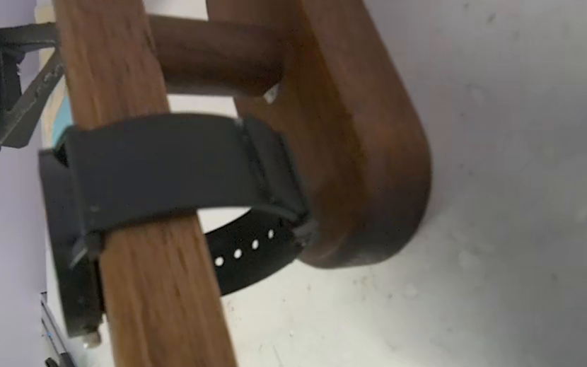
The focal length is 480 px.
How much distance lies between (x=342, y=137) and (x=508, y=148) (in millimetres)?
37

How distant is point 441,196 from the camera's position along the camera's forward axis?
13.5 centimetres

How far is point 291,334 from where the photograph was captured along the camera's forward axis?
18.1cm

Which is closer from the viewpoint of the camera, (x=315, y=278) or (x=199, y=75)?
(x=199, y=75)

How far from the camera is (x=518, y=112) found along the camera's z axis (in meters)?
0.121

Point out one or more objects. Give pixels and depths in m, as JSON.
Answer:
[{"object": "black watch", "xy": [164, 167], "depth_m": 0.087}]

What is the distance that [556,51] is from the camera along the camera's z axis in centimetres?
11.6

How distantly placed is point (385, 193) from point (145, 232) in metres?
0.069

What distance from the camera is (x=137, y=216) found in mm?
81

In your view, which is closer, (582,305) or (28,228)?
(582,305)

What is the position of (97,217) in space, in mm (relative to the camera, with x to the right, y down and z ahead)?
(-35, 5, 79)

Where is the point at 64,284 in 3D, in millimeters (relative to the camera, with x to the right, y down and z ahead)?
(-43, 17, 81)

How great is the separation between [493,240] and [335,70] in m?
0.056

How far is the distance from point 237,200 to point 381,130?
0.055m

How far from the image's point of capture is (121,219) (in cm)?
8.0

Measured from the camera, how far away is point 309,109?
0.147 metres

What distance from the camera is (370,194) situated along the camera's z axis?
13.0cm

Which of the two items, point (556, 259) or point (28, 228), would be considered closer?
point (556, 259)
